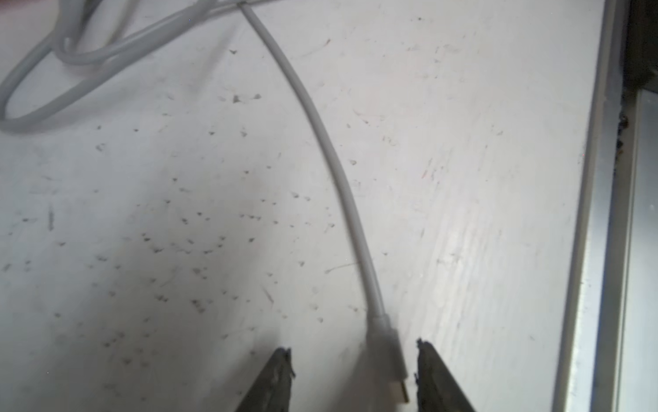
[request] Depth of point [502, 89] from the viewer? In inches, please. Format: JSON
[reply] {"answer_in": 5.5}
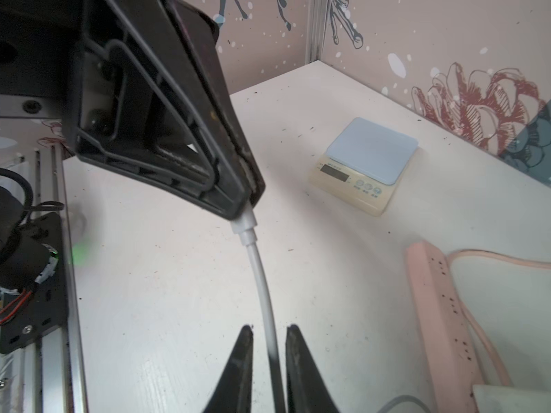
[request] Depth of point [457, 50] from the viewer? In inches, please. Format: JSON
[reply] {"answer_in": 18.5}
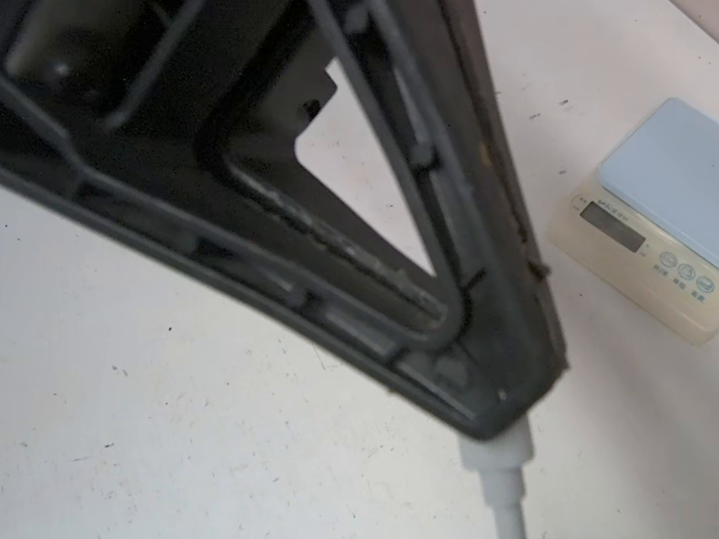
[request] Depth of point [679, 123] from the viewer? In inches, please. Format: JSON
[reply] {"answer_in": 16.0}
